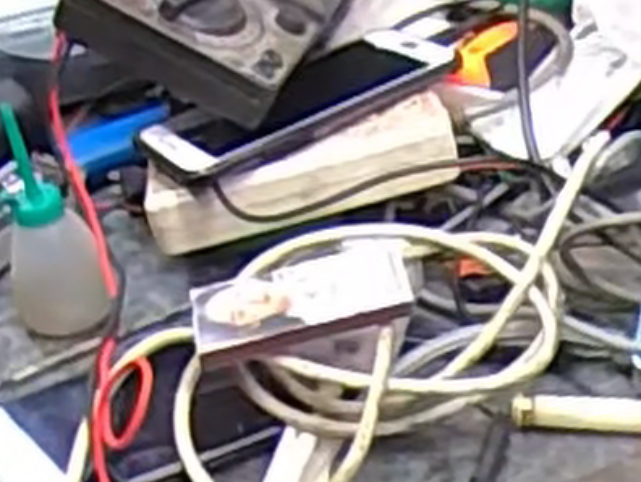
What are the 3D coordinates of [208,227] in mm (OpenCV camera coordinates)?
(-53, -7, 620)

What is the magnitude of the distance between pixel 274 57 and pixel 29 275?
0.16 metres

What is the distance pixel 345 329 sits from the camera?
20.82 inches

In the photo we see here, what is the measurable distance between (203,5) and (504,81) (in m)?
0.17

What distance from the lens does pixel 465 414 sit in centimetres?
56.2

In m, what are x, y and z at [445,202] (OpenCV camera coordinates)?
(0.064, -0.019, 0.660)

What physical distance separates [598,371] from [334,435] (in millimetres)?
124

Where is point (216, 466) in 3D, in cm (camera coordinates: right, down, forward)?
(-4.4, 9.5, 55.2)

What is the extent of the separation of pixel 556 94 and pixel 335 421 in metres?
0.23

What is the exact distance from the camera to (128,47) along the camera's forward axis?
1.988 ft

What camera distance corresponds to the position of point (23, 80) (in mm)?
708

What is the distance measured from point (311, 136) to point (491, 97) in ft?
0.34

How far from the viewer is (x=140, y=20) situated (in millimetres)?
598

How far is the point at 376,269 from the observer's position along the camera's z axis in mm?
537

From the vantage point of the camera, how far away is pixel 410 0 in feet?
2.48

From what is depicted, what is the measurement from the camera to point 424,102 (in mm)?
639

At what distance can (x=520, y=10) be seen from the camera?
28.66 inches
